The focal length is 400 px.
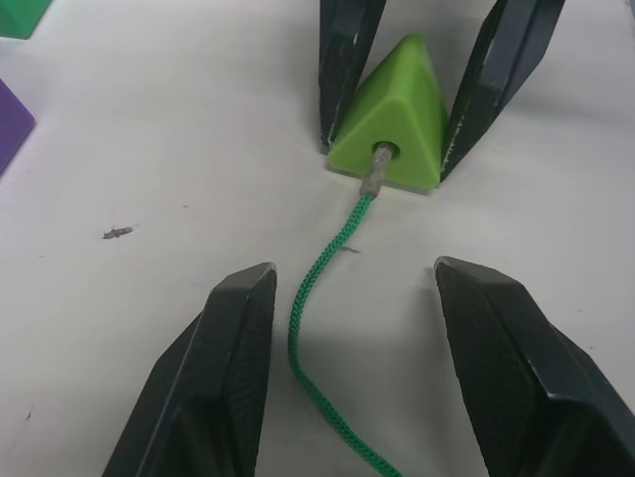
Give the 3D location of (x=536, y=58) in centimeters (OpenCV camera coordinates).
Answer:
(5.3, -4.4, 9.7)

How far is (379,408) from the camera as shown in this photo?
9.0 centimetres

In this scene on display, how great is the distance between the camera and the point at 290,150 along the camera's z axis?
0.394 feet

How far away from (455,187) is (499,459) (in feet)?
0.246

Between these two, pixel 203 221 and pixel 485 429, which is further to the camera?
pixel 203 221

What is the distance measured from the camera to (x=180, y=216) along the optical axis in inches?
4.31

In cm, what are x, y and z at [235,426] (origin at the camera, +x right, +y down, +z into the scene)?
(-1.3, 2.9, 6.1)

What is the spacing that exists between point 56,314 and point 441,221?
10.2cm

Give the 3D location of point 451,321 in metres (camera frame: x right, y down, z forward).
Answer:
(0.028, 0.017, 0.083)

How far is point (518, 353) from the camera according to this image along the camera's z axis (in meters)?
0.060

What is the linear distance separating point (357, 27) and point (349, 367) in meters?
0.083

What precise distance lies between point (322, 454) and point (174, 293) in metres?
0.051

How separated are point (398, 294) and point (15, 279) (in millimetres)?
97

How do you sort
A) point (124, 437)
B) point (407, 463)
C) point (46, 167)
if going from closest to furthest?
point (124, 437) < point (407, 463) < point (46, 167)

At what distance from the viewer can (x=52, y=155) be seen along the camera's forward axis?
11.8cm

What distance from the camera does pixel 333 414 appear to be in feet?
0.283

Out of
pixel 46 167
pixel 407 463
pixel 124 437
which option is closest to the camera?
pixel 124 437

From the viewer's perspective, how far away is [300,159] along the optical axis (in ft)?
0.390

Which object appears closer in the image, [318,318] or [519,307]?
[519,307]

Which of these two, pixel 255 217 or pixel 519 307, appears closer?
pixel 519 307

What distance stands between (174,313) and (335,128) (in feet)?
0.207

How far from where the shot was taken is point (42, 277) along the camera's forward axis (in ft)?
0.330

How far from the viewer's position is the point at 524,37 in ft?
0.312
